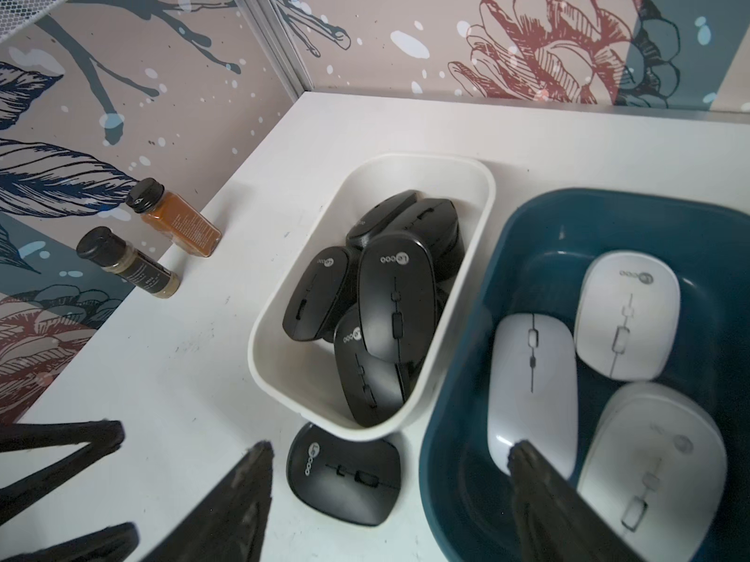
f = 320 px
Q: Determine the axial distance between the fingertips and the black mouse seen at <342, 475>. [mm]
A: approximately 84 millimetres
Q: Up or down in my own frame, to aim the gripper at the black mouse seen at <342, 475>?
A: down
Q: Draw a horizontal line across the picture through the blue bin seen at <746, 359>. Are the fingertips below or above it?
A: below
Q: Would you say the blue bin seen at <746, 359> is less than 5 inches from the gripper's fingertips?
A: no
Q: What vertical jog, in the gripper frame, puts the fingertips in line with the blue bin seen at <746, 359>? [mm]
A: down 40 millimetres
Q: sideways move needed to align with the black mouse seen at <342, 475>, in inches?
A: left 1.4 inches
